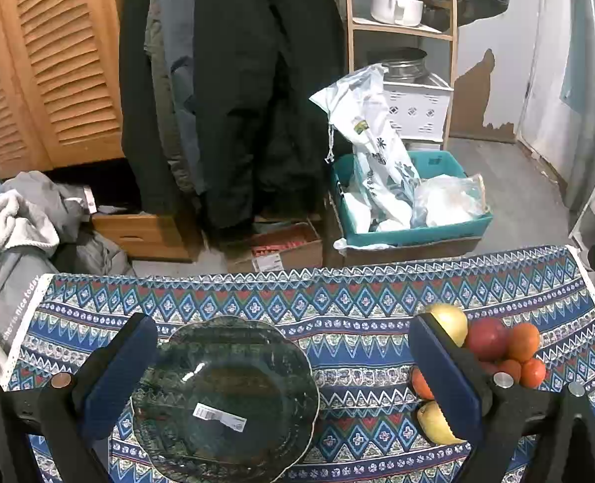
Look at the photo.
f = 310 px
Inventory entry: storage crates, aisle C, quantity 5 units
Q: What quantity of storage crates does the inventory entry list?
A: The entry lists 5 units of storage crates.
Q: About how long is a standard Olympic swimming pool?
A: A standard Olympic swimming pool is 50 metres long.
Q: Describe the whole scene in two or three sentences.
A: A table with a blue patterned cloth holds a clear glass dish and a group of fruit, with dark gripper fingers reaching in from both sides. Behind it are hanging dark clothes, a louvred wooden door, a teal container with plastic bags in it, and a shelf rack. A pile of grey clothing lies at the left.
Q: camera distance: the white sticker label @ [219, 415] less than the black coat @ [233, 65]? (Y/N)
A: Y
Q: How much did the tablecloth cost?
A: Can't tell from the photo.
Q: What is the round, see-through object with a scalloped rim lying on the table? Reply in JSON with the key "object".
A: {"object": "glass plate"}
Q: What is the Euclidean distance between the white sticker label @ [219, 415] and the black coat @ [233, 65]?
A: 0.547 meters
